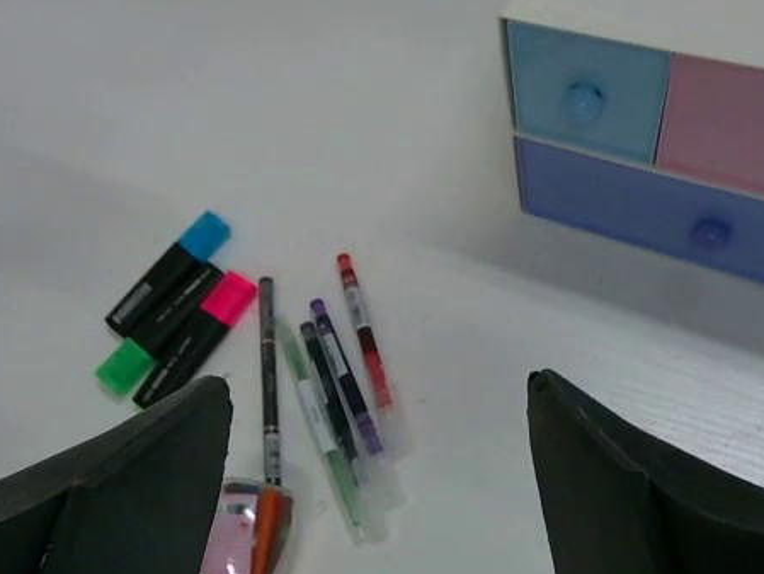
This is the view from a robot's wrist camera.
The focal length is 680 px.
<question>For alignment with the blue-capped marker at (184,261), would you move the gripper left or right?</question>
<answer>left</answer>
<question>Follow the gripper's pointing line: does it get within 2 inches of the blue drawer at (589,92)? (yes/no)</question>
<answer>No</answer>
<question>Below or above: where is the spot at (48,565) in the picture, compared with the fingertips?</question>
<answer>Below</answer>
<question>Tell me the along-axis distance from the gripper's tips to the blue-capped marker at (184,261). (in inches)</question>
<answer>9.3</answer>
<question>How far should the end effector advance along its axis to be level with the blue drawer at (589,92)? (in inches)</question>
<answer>7.6</answer>
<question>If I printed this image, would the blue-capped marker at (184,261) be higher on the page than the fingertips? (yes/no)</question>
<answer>Yes</answer>
